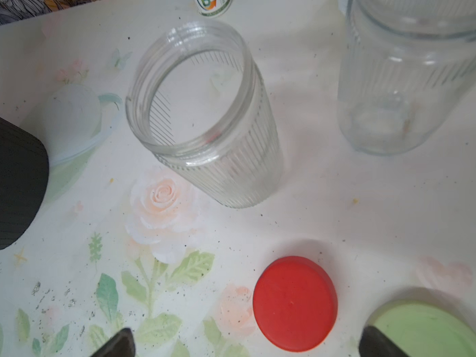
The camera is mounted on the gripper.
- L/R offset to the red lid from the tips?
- Right: 1.5 in.
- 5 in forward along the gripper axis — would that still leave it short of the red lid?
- Nope.
